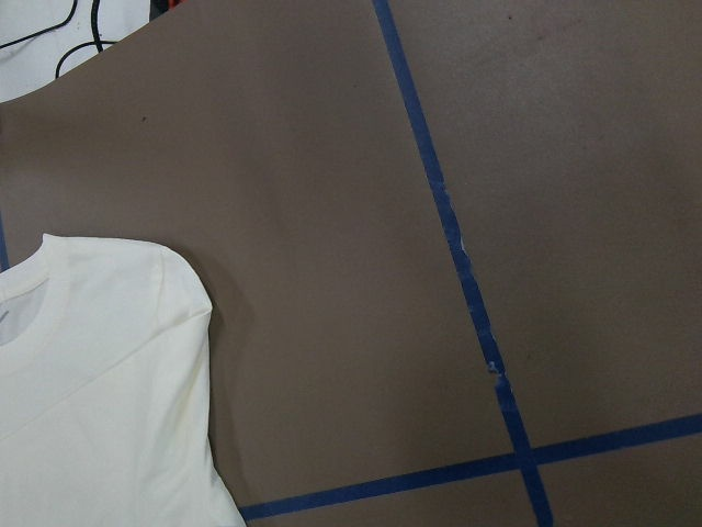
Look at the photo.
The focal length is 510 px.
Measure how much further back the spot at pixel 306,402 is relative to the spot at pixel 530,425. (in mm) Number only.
51
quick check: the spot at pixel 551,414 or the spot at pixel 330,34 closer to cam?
spot at pixel 551,414
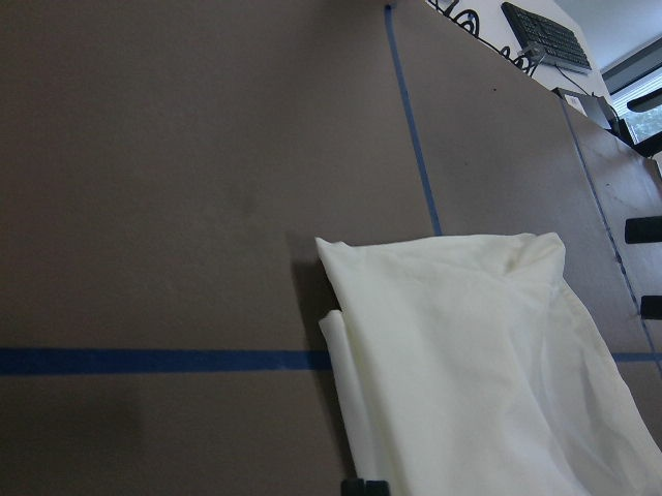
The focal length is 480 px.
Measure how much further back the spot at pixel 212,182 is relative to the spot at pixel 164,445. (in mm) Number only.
72
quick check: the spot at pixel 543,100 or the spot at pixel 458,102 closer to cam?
spot at pixel 458,102
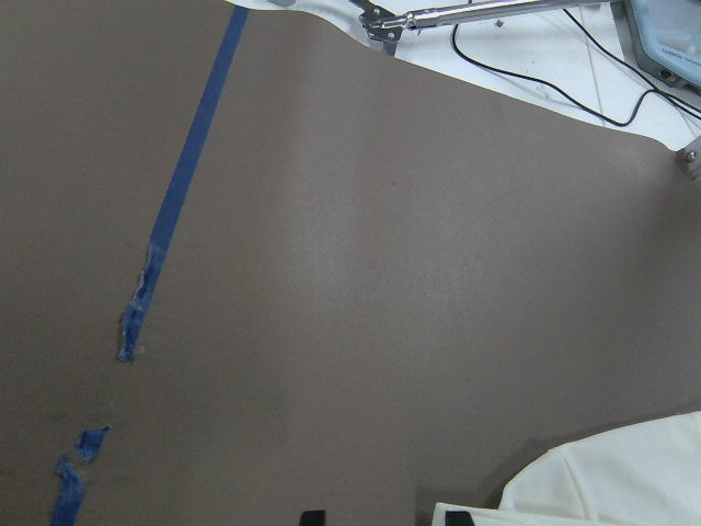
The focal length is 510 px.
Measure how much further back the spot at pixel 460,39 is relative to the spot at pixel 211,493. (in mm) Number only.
379
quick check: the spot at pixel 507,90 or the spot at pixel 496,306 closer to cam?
spot at pixel 496,306
